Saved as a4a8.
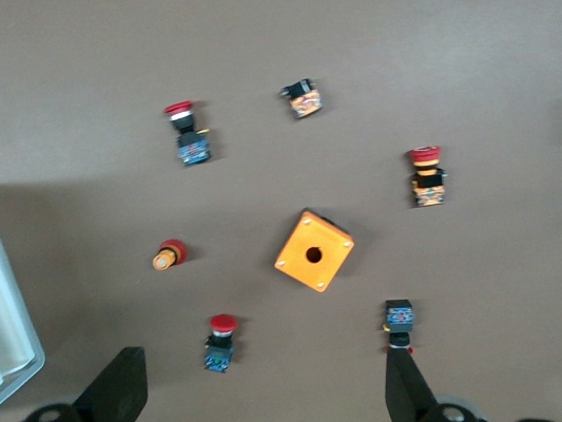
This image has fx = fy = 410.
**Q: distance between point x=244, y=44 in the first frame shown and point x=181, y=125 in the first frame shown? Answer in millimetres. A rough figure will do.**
130 mm

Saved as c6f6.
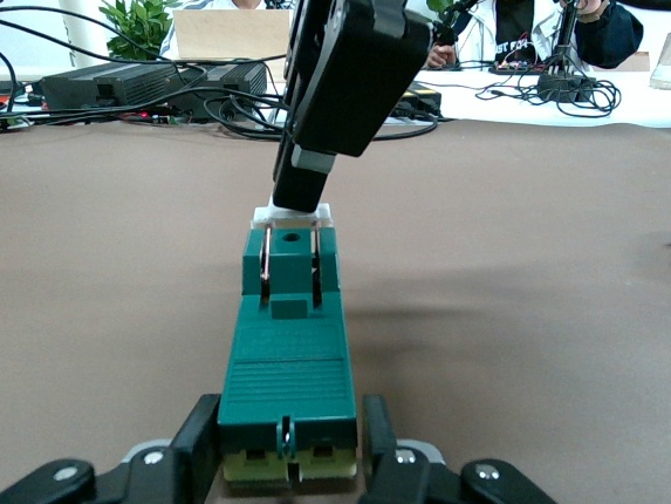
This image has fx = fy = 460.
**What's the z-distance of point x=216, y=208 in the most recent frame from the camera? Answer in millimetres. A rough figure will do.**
357 mm

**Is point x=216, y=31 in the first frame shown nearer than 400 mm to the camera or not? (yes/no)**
no

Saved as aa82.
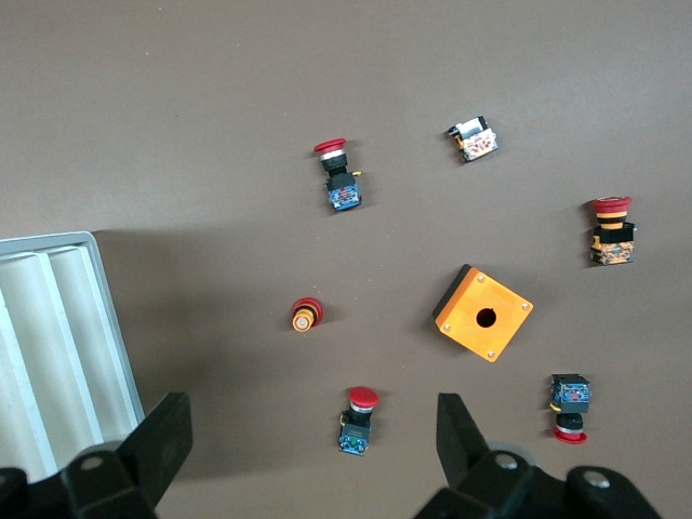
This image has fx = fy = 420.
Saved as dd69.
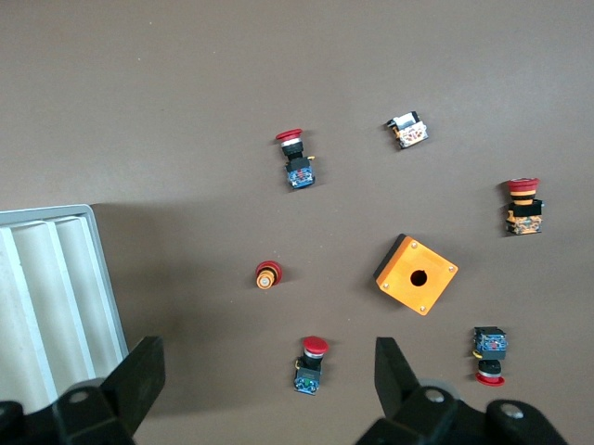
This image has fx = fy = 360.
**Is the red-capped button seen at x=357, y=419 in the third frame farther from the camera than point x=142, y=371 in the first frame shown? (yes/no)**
yes

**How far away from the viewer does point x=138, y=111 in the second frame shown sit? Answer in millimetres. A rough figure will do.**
620 mm

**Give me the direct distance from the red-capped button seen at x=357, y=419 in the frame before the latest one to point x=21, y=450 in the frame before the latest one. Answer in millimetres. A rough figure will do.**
340 mm

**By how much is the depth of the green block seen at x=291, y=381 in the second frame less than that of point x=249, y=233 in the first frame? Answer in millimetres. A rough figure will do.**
431 mm

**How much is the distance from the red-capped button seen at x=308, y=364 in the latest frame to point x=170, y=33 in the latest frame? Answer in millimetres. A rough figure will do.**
511 mm

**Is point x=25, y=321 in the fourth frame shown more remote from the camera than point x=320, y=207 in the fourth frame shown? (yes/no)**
no

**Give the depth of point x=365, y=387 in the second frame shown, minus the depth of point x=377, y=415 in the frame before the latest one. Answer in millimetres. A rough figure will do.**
-352 mm

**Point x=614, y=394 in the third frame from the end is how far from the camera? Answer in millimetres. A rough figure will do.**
184 mm

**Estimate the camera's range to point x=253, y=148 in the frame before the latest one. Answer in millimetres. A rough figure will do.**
494 mm

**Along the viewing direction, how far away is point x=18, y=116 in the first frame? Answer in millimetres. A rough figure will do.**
570 mm

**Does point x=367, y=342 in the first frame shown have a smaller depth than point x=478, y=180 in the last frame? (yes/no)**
no

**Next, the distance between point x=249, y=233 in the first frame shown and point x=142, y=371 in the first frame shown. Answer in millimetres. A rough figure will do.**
429 mm

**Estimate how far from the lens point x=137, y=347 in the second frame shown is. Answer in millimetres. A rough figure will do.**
208 mm

